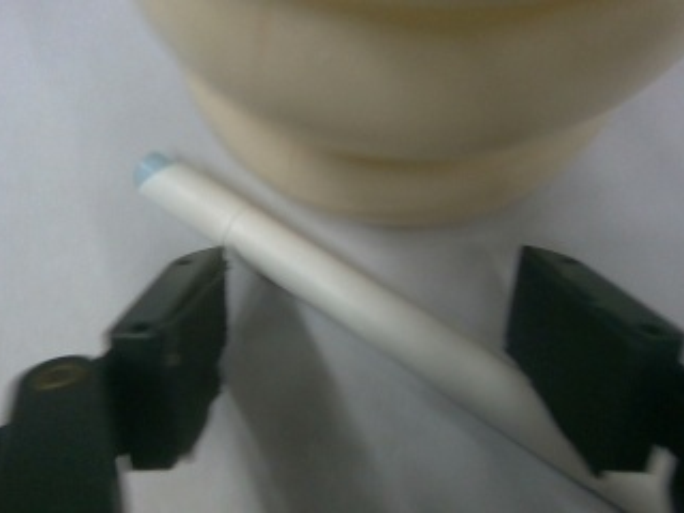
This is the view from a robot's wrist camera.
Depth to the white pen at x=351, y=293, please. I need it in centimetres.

10 cm.

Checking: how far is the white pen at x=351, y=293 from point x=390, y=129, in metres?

0.05 m.

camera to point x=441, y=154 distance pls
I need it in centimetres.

7 cm.

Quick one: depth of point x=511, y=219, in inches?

4 in.

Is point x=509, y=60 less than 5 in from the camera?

Yes.

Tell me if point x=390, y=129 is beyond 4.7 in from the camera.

No.

